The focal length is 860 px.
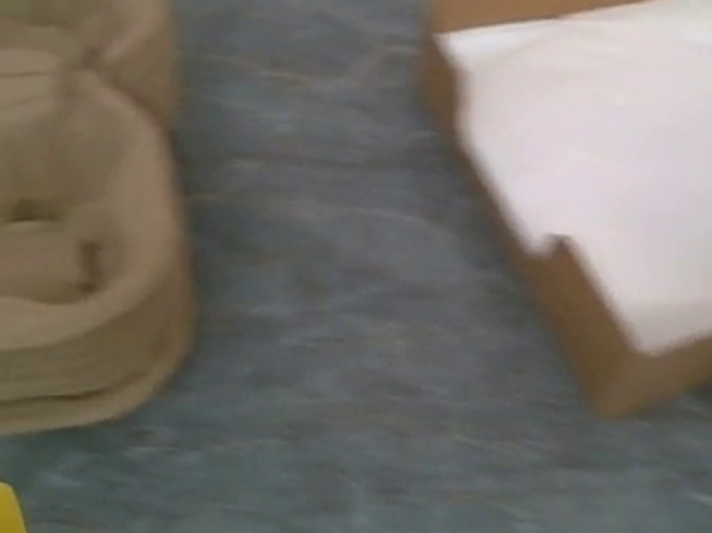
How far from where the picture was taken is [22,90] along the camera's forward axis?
1.008ft

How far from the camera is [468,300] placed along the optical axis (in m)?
0.38

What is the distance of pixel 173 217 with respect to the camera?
28.1 cm

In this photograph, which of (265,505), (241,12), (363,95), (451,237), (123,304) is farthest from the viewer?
(241,12)

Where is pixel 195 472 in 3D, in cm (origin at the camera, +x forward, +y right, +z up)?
(33.0, -5.8, -7.6)

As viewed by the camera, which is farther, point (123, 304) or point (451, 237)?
point (451, 237)

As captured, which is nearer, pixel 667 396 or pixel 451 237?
pixel 667 396

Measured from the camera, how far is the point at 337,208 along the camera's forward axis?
1.315ft

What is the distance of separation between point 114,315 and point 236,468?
9.8 cm

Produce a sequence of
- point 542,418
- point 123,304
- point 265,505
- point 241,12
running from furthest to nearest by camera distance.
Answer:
1. point 241,12
2. point 542,418
3. point 265,505
4. point 123,304

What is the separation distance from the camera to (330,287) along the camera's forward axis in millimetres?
377

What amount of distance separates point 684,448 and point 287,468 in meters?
0.16

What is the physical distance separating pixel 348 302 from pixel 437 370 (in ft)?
0.16

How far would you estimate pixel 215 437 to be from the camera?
33.8cm

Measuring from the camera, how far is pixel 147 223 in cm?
27.7

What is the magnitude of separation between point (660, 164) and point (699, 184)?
0.065ft

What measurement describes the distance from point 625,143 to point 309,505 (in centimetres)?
21.4

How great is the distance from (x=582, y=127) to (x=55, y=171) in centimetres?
22.9

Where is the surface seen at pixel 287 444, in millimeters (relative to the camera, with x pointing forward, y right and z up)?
(337, -25, -67)

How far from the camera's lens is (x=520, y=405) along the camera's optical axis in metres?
0.35

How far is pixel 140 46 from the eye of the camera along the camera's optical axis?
330 millimetres

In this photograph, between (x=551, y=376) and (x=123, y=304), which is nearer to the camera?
(x=123, y=304)

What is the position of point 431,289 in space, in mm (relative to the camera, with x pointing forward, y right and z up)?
(378, 34, -10)
